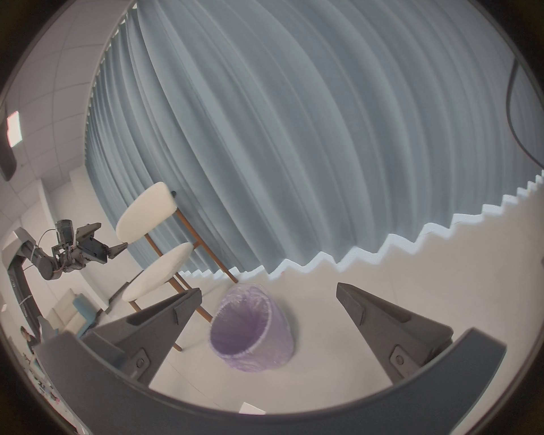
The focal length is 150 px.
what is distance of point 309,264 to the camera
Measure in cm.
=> around 76.1 cm
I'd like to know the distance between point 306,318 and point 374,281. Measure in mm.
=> around 306 mm
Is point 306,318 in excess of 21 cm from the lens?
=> yes
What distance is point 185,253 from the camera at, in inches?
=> around 22.3 in
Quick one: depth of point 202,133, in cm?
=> around 60.2 cm
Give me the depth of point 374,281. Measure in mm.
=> around 472 mm
